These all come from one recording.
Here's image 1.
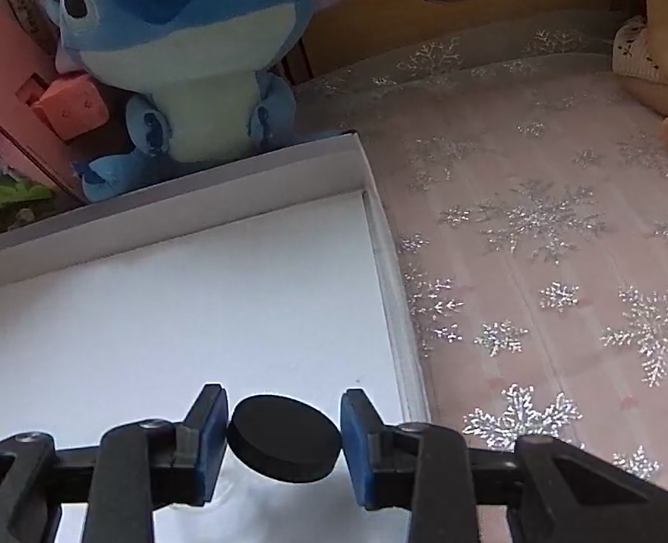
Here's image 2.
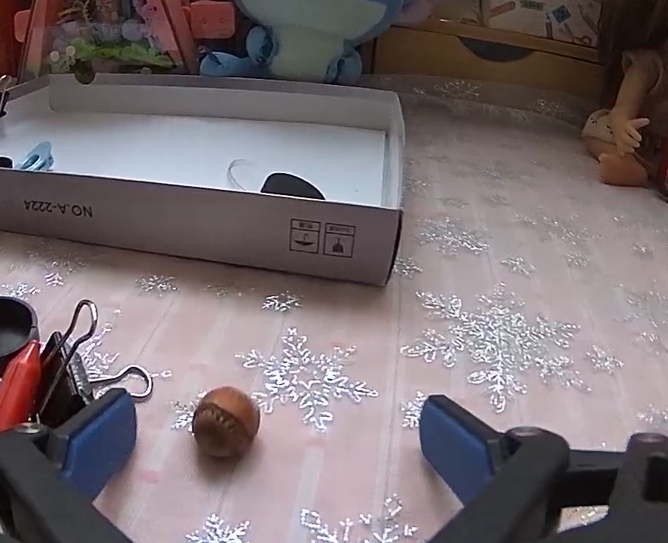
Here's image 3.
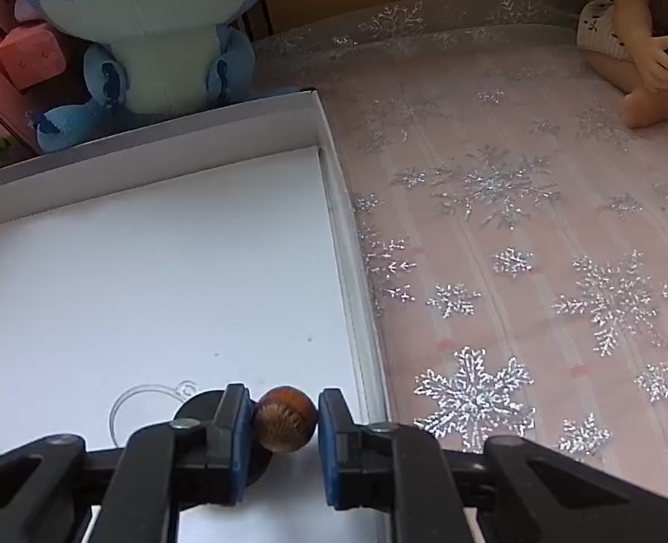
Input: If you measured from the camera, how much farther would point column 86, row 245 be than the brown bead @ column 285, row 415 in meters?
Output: 0.131 metres.
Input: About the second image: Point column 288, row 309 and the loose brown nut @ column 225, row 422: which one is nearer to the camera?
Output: The loose brown nut @ column 225, row 422.
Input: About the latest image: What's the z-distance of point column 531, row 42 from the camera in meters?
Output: 0.347 metres.
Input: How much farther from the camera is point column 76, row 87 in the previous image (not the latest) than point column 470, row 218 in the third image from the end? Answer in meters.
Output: 0.170 metres.
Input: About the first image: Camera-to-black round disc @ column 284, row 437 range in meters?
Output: 0.129 metres.
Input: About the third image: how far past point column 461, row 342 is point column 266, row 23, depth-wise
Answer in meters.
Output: 0.164 metres.
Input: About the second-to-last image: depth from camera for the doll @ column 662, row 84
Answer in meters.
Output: 0.410 metres.
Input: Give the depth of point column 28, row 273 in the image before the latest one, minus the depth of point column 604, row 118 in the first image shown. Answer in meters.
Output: -0.082 metres.
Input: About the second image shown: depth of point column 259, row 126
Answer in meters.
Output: 0.413 metres.
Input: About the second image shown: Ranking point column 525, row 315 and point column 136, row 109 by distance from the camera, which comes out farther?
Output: Point column 136, row 109.
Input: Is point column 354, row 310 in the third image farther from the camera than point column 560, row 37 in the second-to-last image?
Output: No.
